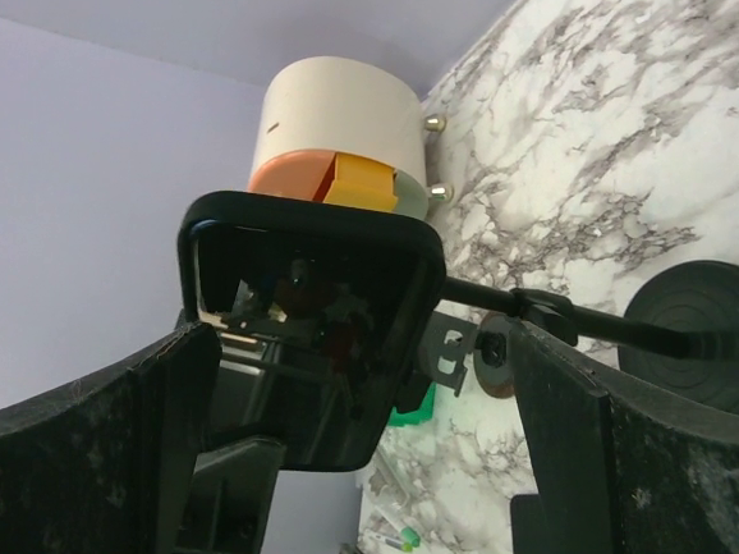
Q1. Estimate the distance between the camera and the glossy black phone at x=306, y=329. Report lengths in cm. No need to be exact. Reply in plain English.
A1. The glossy black phone at x=306, y=329 has a depth from the camera of 18 centimeters.

Q2. I need to know if the point at x=138, y=133 is closer than 200 centimeters to the camera.
A2. Yep.

Q3. Estimate how far from the lens the point at x=350, y=246 is. Report lengths in cm. No need to be exact. Reply in plain English.
A3. The distance between the camera and the point at x=350, y=246 comes out to 15 centimeters.

